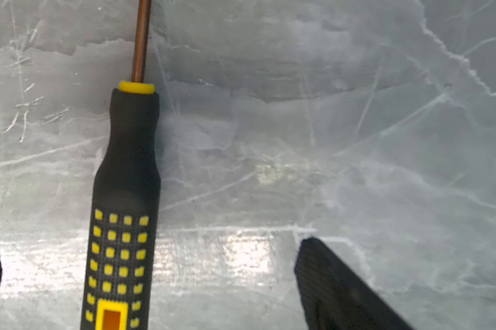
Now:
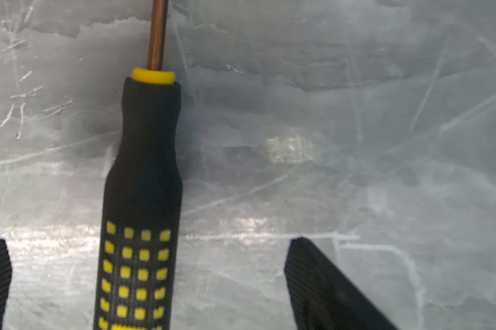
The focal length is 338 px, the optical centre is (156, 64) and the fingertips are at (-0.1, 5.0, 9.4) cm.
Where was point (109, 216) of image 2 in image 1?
[97, 205]
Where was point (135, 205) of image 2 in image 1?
[119, 196]
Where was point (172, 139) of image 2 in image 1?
[152, 142]
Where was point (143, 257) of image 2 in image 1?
[125, 239]
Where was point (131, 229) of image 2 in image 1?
[115, 215]
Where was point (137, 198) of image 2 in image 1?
[121, 190]
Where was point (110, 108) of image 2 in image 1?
[100, 116]
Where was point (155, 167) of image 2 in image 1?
[137, 164]
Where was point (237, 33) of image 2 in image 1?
[208, 52]
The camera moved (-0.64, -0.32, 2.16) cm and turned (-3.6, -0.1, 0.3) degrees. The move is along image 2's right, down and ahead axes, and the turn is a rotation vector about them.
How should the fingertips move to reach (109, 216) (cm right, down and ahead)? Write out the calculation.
Match in image 1: (97, 205)
Lens distortion: small
Corrected for the turn = (97, 205) rotated by (3.6, 0.1, -0.3) degrees = (100, 181)
Shift in y = 181 − 216 = -35 px
Pixels from centre = 181 − 64 = 117 px
Depth = (focal length × move down − pixels from centre × move ahead) ÷ shift = (338 × (-0.32) − 117 × 2.16) ÷ (-35) = (-108.16 − 252.72) ÷ (-35) = -360.88 ÷ (-35) = 10.3 cm
Right of the camera ≈ -1.4 cm
Down from the camera ≈ 4.4 cm
From the fingertips = (right, down, depth) − fingertips = (-1.4, 4.4, 10.3) − (-0.1, 5.0, 9.4) = (-1.3, -0.6, 0.9) cm
Would the fingertips close on that exact spot? maybe
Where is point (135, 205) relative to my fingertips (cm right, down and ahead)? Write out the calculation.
Match in image 1: (119, 196)
Lens distortion: small
Corrected for the turn = (119, 196) rotated by (3.6, 0.1, -0.3) degrees = (121, 172)
Shift in y = 172 − 205 = -33 px
Pixels from centre = 172 − 64 = 108 px
Depth = (focal length × move down − pixels from centre × move ahead) ÷ shift = (338 × (-0.32) − 108 × 2.16) ÷ (-33) = (-108.16 − 233.28) ÷ (-33) = -341.44 ÷ (-33) = 10.3 cm
Right of the camera ≈ -0.6 cm
Down from the camera ≈ 4.0 cm
From the fingertips = (right, down, depth) − fingertips = (-0.6, 4.0, 10.3) − (-0.1, 5.0, 9.4) = (-0.5, -1.0, 0.9) cm
Would the fingertips close on that exact spot? maybe
